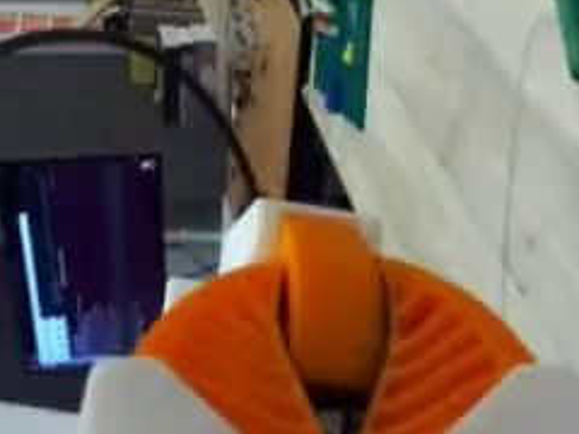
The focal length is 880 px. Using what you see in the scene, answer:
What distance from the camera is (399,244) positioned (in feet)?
2.072

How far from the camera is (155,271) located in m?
2.423

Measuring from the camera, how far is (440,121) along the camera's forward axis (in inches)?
21.55

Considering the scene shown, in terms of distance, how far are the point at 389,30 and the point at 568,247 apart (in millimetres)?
295

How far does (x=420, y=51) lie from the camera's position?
579mm

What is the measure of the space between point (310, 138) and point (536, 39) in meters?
1.211

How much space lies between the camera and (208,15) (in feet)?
10.368

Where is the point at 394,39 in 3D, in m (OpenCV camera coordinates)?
(0.075, -0.126, 0.631)

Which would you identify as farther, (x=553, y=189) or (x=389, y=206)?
(x=389, y=206)

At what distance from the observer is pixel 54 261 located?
2352 millimetres

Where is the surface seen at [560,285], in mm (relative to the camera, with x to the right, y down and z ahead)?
(125, 32, 402)

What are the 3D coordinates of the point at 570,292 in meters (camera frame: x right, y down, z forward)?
(0.127, 0.034, 0.392)

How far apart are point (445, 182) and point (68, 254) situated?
193.7 centimetres

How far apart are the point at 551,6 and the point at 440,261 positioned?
0.634 feet

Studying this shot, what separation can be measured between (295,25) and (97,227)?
1.006 meters

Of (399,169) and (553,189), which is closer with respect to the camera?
(553,189)

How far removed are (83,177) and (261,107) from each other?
59.6 centimetres

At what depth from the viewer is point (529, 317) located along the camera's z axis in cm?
43.3

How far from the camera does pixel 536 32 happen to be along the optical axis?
0.423 meters

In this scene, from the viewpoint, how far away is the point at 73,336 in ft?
8.103
